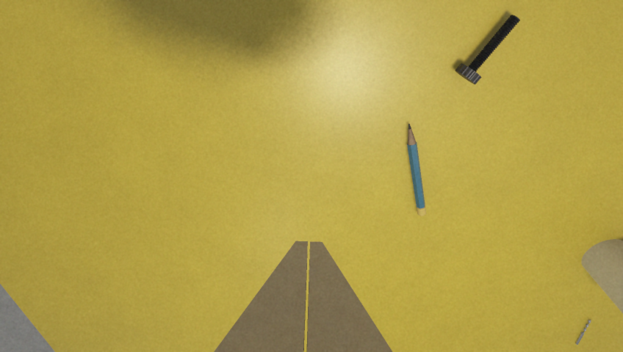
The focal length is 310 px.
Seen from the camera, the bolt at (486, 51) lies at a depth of 23 cm.
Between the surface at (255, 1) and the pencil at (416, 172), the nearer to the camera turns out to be the surface at (255, 1).
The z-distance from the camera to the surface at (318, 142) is 28 cm.
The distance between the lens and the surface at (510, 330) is 42 cm.
